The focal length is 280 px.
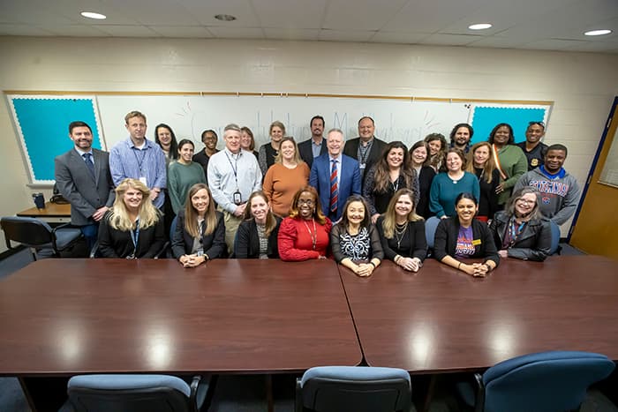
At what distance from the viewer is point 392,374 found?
1062mm

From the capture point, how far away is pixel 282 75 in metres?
3.71

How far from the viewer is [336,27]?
304 centimetres

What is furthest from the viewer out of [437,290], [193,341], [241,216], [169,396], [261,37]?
[261,37]

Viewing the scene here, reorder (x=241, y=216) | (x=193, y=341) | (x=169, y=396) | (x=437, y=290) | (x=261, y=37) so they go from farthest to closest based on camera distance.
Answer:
1. (x=261, y=37)
2. (x=241, y=216)
3. (x=437, y=290)
4. (x=193, y=341)
5. (x=169, y=396)

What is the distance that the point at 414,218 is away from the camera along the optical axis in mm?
2363

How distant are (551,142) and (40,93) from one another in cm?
713

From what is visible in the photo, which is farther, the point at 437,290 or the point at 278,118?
the point at 278,118

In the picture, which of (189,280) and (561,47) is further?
(561,47)

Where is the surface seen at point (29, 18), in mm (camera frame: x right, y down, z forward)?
(-2855, -1912, 2846)

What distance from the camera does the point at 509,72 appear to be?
3816 mm

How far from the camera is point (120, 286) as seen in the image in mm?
1748

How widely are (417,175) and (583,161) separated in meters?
3.28

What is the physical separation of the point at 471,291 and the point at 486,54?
3.52 metres

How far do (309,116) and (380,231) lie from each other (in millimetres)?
2197

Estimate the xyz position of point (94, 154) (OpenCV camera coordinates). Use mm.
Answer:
(-2239, -533, 2900)

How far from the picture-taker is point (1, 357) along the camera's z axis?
121cm

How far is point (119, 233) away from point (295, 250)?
147 cm

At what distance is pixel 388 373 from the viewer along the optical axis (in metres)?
1.06

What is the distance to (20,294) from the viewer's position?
164 centimetres

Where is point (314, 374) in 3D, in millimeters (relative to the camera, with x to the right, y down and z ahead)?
(22, 657, 1086)

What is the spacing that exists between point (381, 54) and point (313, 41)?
2.99 feet

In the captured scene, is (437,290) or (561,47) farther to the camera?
(561,47)
